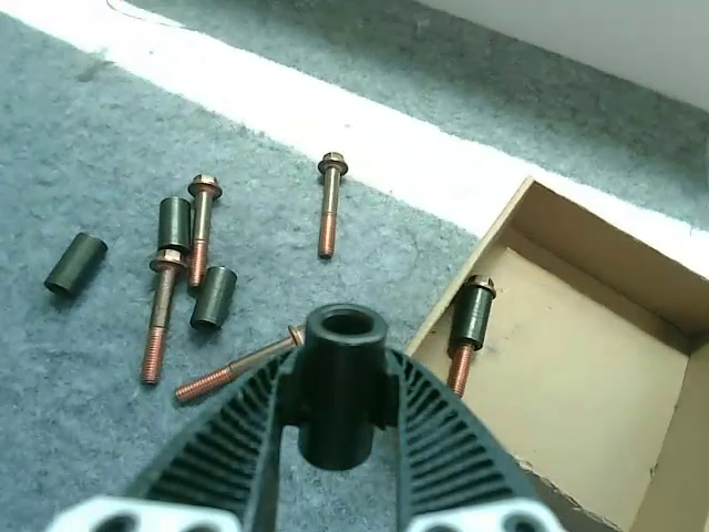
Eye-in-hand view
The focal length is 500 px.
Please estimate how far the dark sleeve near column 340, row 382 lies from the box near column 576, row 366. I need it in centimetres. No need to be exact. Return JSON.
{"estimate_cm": 23}
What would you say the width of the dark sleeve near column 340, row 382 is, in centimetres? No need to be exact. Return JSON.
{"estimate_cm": 2}
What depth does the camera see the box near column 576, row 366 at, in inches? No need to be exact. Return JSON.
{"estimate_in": 12}
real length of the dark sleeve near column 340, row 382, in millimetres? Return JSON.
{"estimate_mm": 38}
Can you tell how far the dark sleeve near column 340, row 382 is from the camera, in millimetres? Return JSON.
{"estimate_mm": 107}
